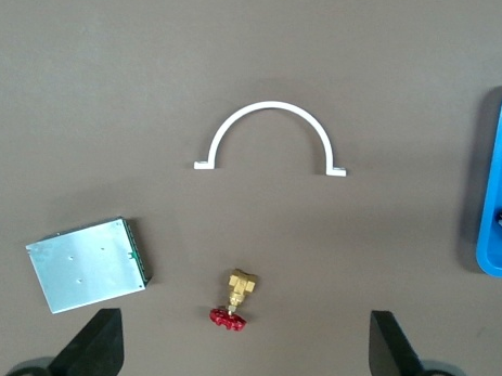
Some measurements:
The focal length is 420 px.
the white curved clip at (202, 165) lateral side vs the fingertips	left
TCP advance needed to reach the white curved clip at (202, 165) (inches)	15
